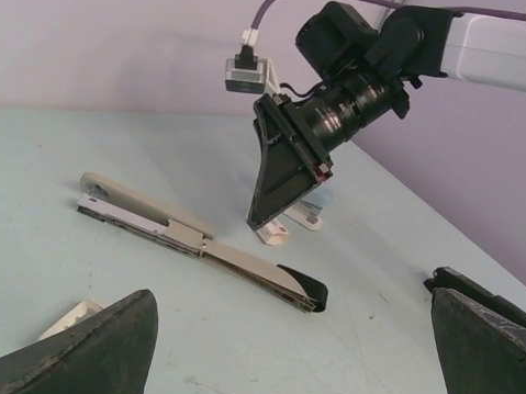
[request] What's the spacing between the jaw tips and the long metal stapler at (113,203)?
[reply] about 41.6 centimetres
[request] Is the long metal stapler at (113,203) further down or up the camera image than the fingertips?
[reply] up
